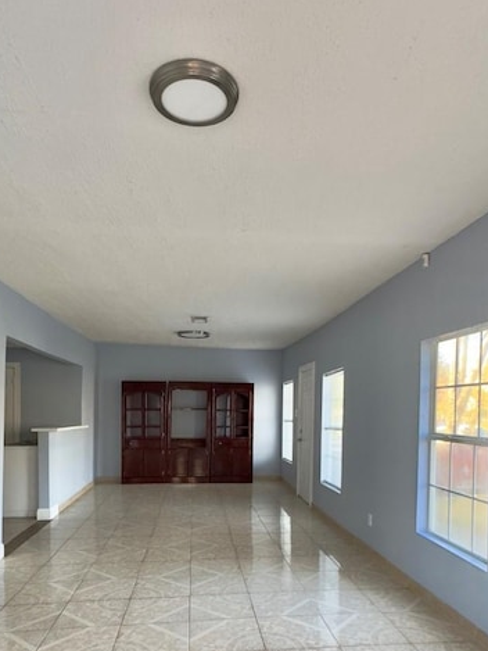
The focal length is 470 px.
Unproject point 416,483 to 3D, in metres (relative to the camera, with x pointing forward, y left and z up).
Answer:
(3.38, -1.32, -1.23)

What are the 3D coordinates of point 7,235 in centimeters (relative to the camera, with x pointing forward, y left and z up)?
(327, 155, 53)

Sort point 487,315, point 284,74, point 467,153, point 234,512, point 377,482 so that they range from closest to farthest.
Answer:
point 284,74 → point 467,153 → point 487,315 → point 377,482 → point 234,512

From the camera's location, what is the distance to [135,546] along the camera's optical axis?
4.33 metres

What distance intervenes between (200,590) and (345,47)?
328cm

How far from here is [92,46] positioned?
166 centimetres

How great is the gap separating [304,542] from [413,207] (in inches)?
134

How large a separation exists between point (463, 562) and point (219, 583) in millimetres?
1790

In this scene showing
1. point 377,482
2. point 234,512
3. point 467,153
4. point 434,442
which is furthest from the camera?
point 234,512

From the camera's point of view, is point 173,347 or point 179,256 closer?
point 179,256

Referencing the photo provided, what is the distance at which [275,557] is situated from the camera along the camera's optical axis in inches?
158

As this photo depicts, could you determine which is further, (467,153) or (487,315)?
(487,315)

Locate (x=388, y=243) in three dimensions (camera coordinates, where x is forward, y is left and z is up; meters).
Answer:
(3.33, -0.98, 0.50)

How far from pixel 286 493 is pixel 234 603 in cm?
449

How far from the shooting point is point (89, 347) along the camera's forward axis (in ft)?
25.7

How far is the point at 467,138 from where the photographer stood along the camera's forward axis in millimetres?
2111

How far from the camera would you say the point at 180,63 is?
68.5 inches

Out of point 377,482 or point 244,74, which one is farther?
point 377,482

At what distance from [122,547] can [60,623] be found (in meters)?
1.68

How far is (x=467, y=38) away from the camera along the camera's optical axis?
5.26ft

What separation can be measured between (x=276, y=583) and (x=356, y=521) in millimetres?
1493

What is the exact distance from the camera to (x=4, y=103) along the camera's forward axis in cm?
195

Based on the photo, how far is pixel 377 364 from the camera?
4.33 metres
